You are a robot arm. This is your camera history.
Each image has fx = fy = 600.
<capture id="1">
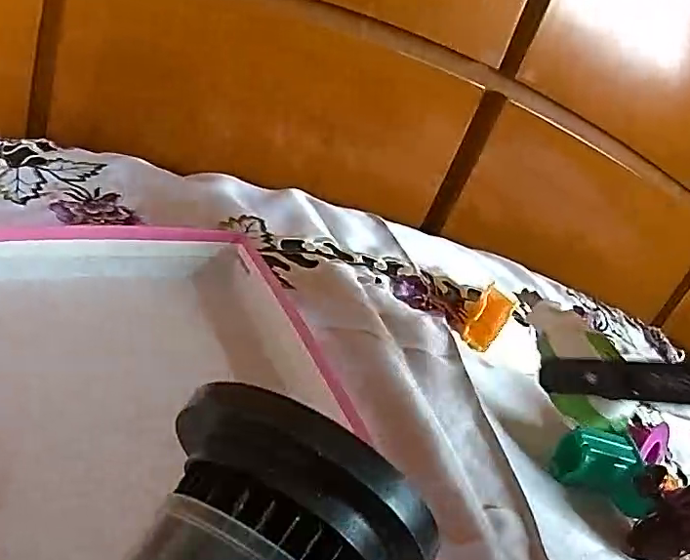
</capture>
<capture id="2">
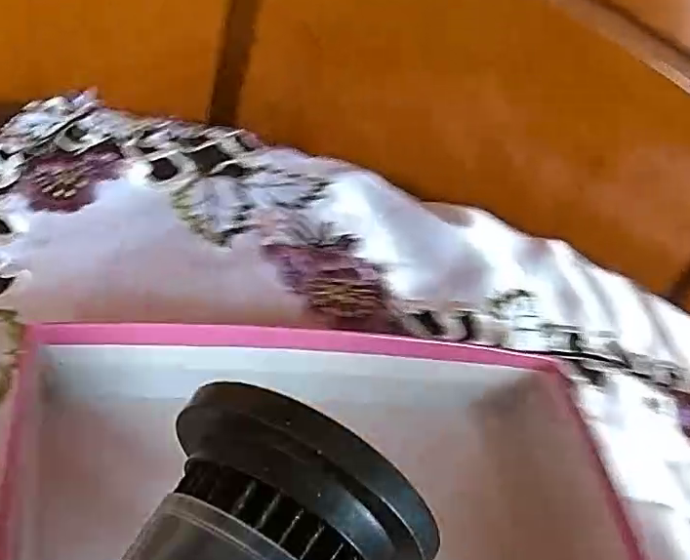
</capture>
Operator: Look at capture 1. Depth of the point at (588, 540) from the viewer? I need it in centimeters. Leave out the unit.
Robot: 30.4
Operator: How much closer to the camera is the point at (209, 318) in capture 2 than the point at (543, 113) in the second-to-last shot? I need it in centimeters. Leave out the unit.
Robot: 34.5
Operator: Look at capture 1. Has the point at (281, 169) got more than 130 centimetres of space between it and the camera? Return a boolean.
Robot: false
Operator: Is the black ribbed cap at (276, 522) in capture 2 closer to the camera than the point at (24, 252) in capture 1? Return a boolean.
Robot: true
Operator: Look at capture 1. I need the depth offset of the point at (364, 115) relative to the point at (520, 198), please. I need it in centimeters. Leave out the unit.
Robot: -8.3
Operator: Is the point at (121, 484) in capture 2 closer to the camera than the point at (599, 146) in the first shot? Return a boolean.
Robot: true
